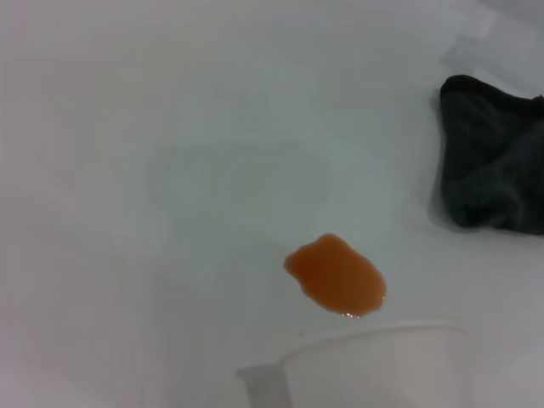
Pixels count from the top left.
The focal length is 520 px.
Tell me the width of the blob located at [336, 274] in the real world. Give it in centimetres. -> 4.8cm
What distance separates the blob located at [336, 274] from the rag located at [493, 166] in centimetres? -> 11.0cm
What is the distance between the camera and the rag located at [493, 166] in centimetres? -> 28.8cm
